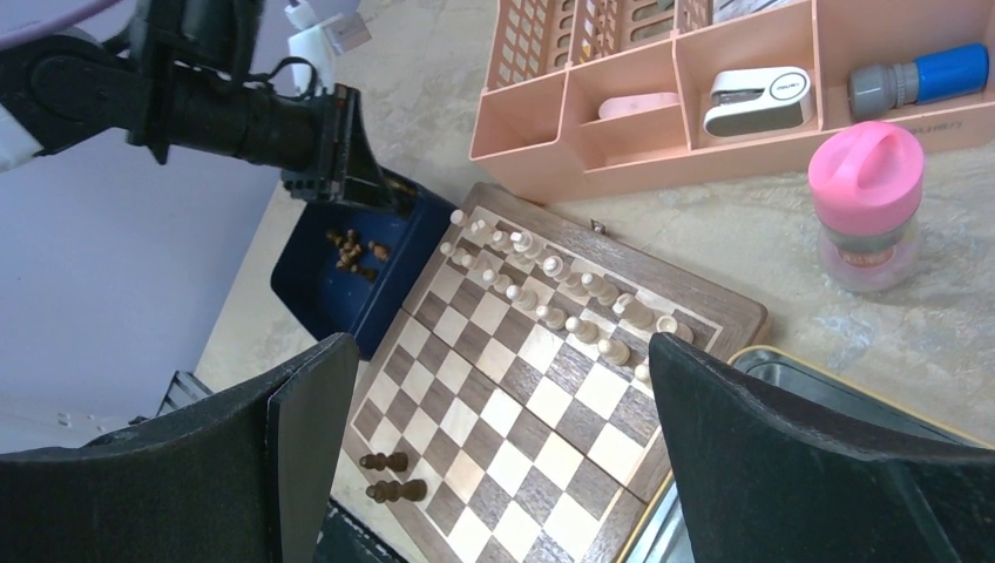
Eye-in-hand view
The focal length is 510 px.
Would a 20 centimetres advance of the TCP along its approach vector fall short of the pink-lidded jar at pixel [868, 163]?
nope

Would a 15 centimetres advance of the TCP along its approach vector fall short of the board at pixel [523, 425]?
nope

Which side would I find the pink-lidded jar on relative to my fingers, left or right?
right

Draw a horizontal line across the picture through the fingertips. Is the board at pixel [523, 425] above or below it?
below

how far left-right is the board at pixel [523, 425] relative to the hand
right 1.4 centimetres

